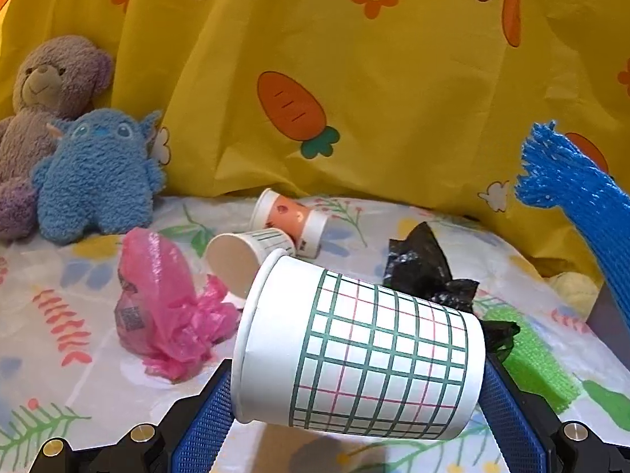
Operator: If the two objects were slid sideways until they lined up along the camera's line of sight, which would be blocked from view, the green textured strip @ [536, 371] or the checked paper cup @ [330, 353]?
(a) the checked paper cup
(b) the green textured strip
Robot: b
Operator: If this photo were printed on clear film and viewed from the front, would the checked paper cup be on the left or right of the green textured strip?
(a) right
(b) left
Robot: b
Operator: In an unaltered print of this photo, which half, left or right, should you tell a friend to check for the green textured strip?
(a) right
(b) left
Robot: a
Operator: If depth is the z coordinate along the optical axis, pointing away from the lens, is the depth of the green textured strip lower than that of the checked paper cup?
(a) yes
(b) no
Robot: b
